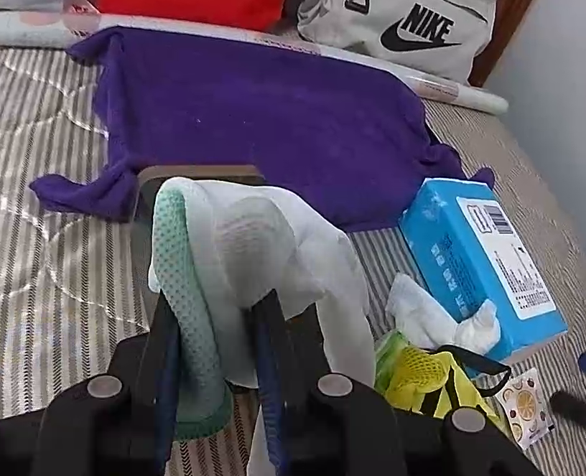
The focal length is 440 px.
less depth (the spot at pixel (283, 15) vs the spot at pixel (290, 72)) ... The spot at pixel (290, 72)
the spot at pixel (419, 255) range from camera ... 14.3 inches
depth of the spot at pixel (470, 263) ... 12.3 inches
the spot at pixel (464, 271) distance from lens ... 12.4 inches
